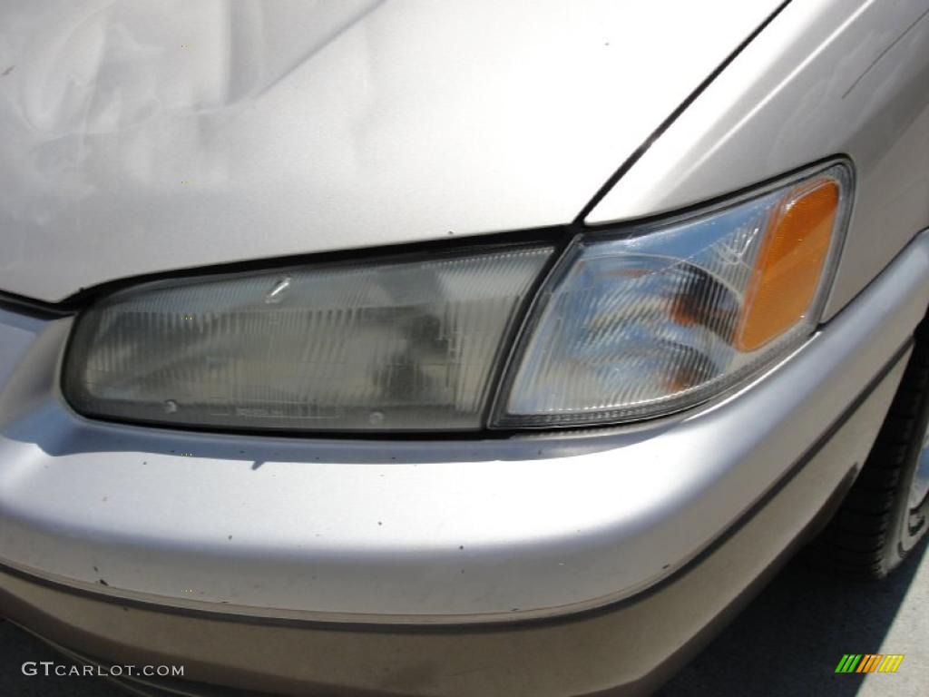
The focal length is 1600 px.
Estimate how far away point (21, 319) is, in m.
1.406
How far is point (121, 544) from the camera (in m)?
1.288
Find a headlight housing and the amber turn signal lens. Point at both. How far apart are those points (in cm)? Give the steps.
Headlight housing: at (469, 324), depth ≈ 130.1 cm
Amber turn signal lens: at (789, 262), depth ≈ 133.8 cm
Offset across the image ≈ 27.3 cm
Depth offset = 133.8 − 130.1 = 3.7 cm
Total distance = √(offset across the image² + depth offset²) = √(27.3² + 3.7²) = 27.5 cm
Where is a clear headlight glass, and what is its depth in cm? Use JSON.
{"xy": [308, 347], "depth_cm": 132.8}
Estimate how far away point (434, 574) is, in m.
1.229
